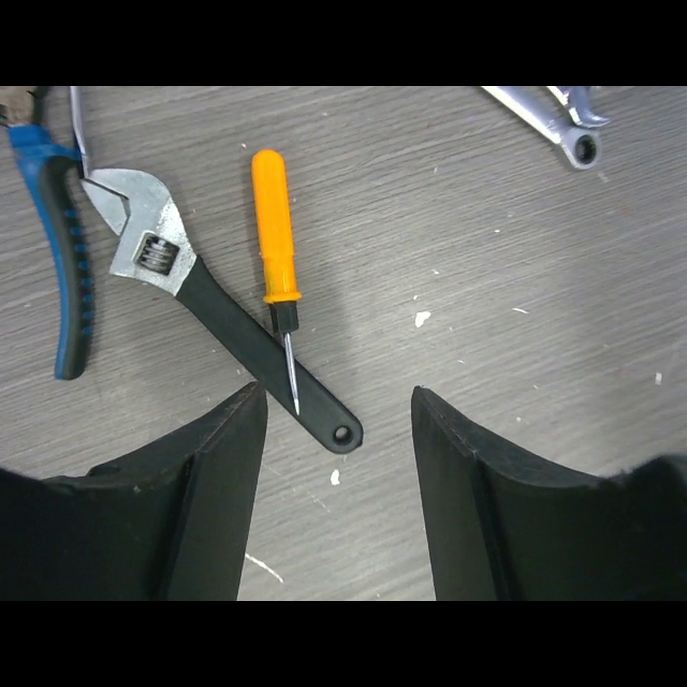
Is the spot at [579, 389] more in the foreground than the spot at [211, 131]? no
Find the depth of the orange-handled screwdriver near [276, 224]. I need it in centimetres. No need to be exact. 20 cm
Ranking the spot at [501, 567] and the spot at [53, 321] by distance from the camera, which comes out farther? the spot at [53, 321]
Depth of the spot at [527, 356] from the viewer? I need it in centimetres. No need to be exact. 27 cm
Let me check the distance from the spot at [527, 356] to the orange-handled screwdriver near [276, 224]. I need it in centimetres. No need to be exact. 17 cm
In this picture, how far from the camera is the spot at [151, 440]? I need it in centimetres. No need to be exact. 22 cm
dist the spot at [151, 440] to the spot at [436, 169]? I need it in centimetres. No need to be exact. 21 cm
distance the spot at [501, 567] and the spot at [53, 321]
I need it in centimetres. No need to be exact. 22 cm
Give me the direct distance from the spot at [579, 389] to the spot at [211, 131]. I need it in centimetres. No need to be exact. 27 cm
